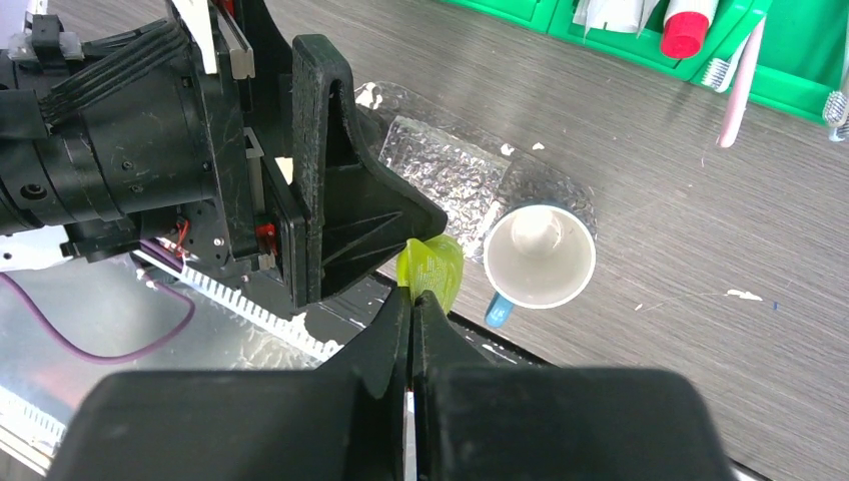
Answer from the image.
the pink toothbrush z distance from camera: 30 cm
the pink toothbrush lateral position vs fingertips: right: 23 cm
